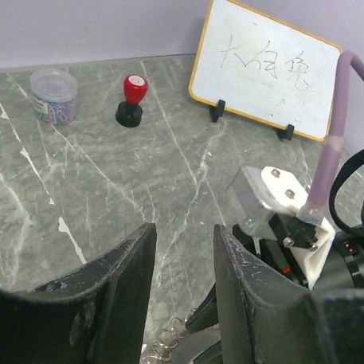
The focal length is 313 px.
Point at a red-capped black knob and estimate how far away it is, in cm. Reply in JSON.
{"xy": [131, 99], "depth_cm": 46.2}
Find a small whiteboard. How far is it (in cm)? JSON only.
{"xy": [265, 69], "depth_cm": 59.9}
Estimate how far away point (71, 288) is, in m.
0.073
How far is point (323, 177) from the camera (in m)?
0.156
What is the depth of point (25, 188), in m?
0.376
